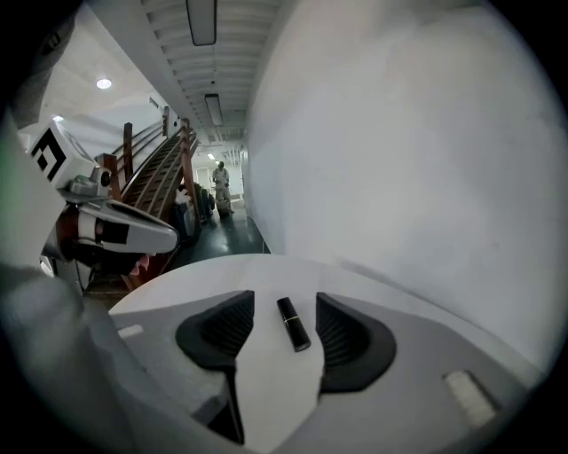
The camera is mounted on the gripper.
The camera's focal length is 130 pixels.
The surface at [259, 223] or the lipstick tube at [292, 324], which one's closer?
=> The lipstick tube at [292, 324].
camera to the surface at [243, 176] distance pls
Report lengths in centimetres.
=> 294.3 cm.
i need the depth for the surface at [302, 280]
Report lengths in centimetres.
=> 24.2 cm.
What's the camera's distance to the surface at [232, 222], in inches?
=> 111.2 in.
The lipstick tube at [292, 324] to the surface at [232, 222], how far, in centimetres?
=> 293.5 cm.
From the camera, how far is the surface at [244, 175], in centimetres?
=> 288.1 cm.
